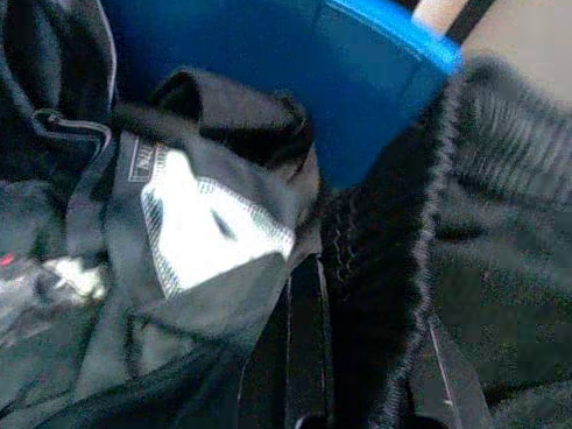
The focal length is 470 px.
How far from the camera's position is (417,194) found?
0.232 feet

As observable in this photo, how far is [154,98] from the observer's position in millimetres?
231

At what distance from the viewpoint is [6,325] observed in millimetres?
168

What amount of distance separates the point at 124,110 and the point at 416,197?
17.9cm

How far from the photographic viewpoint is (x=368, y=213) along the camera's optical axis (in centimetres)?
7.9

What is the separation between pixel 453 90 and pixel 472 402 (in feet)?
0.166

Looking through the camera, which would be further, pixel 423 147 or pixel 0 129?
pixel 0 129

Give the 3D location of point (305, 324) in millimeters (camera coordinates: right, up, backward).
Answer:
(3, -19, -81)

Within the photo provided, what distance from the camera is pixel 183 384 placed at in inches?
6.63

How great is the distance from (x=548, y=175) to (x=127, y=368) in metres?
0.148

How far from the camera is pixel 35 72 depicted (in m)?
0.201

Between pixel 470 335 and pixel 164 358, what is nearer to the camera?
pixel 470 335

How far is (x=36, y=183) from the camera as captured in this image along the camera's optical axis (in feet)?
0.680

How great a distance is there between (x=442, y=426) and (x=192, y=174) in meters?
0.158

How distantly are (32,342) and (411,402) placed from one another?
0.148 meters

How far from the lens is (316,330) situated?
0.257 feet

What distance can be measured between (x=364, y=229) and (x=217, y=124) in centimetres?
14.7

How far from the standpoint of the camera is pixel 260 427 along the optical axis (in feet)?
0.219

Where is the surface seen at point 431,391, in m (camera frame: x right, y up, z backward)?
(0.021, -0.026, -0.069)

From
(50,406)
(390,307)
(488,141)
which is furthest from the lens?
(50,406)

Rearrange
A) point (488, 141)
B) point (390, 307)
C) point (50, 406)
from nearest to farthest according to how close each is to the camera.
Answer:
point (390, 307) < point (488, 141) < point (50, 406)

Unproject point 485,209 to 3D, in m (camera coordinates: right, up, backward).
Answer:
(0.042, 0.001, -0.098)
